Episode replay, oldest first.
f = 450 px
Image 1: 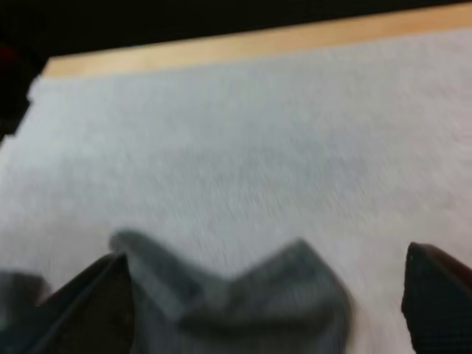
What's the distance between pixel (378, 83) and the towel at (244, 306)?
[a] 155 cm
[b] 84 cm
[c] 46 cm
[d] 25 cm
[d]
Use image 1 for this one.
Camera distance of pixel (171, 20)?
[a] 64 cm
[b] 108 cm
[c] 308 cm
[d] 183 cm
[a]
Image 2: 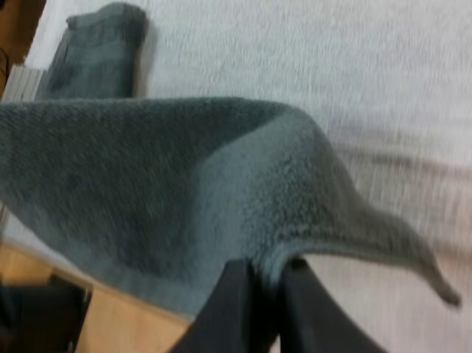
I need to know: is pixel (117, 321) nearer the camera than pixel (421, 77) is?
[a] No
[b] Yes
[a]
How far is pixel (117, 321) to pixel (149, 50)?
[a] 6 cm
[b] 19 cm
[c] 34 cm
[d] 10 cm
[c]
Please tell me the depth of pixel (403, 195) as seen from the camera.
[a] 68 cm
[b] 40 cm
[b]
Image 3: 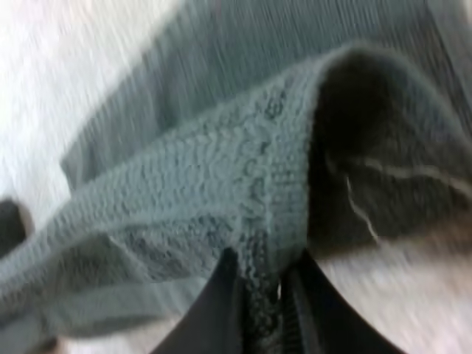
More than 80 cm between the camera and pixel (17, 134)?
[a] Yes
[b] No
[b]
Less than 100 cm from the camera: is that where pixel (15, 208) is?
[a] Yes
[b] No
[a]
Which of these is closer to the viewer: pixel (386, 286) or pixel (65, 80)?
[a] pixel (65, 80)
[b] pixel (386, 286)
[b]
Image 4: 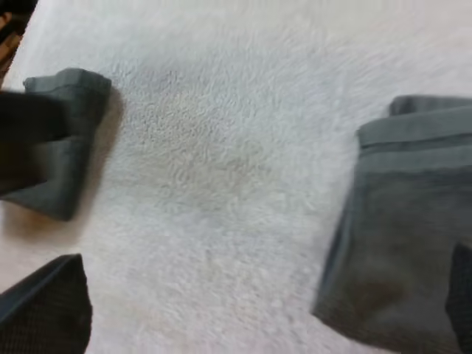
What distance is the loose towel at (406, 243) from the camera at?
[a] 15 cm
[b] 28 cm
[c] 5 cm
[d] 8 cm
[b]
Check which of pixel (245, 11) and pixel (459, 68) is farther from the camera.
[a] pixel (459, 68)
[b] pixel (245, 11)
[b]
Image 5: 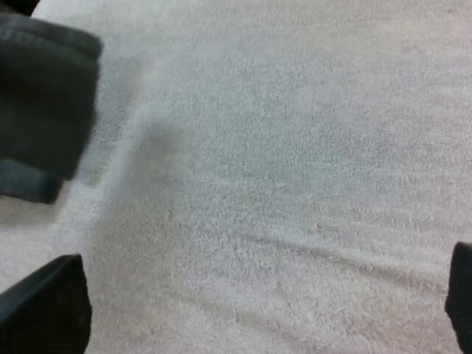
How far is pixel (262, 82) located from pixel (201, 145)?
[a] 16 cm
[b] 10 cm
[b]
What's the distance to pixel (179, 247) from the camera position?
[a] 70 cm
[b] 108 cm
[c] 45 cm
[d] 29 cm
[c]
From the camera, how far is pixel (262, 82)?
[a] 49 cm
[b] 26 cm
[a]
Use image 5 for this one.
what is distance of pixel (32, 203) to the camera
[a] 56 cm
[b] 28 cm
[a]
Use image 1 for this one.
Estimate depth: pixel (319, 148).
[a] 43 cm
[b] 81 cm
[a]
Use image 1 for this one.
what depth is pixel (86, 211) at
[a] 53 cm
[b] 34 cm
[a]
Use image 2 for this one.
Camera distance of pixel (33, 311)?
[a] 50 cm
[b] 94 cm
[a]
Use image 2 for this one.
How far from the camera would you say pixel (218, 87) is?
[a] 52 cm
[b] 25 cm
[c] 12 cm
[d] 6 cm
[a]
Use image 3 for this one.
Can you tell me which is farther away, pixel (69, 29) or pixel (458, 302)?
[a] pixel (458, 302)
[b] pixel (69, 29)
[b]
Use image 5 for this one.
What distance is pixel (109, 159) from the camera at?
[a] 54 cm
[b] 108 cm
[a]
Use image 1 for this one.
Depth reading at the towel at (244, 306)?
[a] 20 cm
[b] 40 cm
[b]
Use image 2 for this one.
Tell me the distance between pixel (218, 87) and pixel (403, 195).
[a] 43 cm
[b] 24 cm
[b]
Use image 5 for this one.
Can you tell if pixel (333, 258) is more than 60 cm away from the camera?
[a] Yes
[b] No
[b]
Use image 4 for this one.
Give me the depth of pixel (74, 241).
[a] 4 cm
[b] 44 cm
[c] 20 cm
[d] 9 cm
[b]
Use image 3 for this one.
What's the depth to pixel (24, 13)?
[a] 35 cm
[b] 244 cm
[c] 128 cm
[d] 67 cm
[a]
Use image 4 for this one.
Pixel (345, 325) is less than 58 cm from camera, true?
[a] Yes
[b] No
[a]
